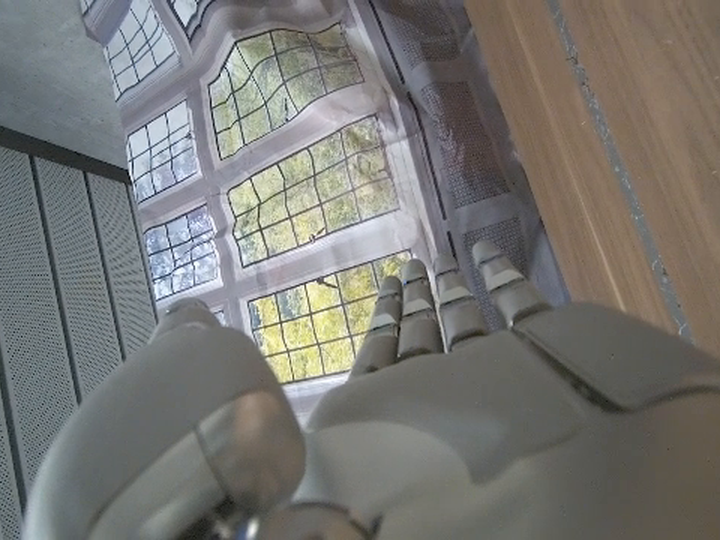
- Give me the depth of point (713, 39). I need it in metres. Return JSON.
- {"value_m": 0.187}
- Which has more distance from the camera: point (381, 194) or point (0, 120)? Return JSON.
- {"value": "point (0, 120)"}
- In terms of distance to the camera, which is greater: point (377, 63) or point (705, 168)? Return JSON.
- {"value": "point (377, 63)"}
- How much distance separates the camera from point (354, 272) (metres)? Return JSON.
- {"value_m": 0.592}
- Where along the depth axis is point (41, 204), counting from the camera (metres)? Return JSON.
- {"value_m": 1.274}
